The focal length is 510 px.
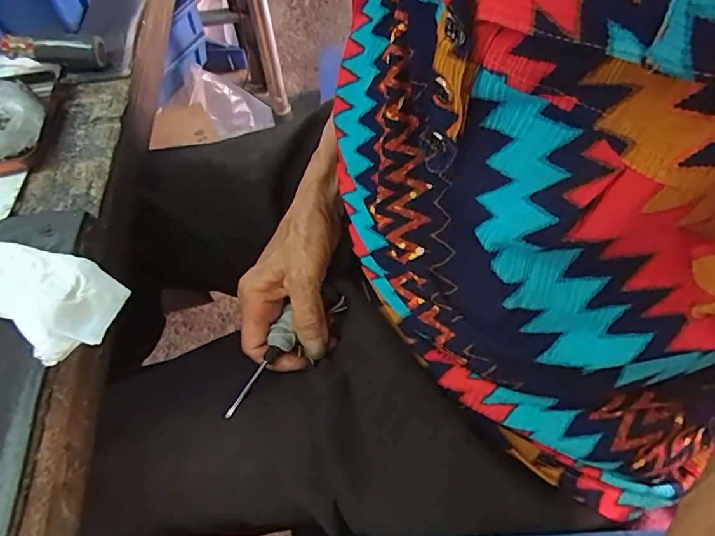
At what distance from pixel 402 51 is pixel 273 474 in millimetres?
241

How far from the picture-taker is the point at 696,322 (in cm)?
21.8

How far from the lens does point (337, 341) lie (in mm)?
356

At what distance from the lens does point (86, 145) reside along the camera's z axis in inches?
14.10

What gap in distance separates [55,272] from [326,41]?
1403mm

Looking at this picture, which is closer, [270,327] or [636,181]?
[636,181]

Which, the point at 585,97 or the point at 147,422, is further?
the point at 147,422

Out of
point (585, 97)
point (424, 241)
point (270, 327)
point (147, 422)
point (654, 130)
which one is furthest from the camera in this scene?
point (270, 327)

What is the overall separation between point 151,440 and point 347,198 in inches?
7.36

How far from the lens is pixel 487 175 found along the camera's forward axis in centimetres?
23.0

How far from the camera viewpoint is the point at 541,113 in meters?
0.195

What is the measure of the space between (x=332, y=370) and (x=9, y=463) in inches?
6.97

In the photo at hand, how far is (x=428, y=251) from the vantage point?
0.274m

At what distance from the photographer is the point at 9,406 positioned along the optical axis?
24.9 centimetres

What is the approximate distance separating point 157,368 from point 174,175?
0.521ft

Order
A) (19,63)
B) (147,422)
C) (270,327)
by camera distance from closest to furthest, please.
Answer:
(147,422), (270,327), (19,63)

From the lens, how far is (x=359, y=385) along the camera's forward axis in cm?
32.6

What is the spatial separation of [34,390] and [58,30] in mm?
304

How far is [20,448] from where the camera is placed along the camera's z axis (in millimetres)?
237

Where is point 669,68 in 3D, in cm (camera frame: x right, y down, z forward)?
(7.9, -5.1, 12.7)

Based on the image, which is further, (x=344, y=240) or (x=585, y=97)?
(x=344, y=240)

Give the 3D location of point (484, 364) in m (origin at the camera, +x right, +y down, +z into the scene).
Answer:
(0.065, 0.048, 0.268)

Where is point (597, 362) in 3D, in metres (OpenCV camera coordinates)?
(0.107, 0.041, 0.237)
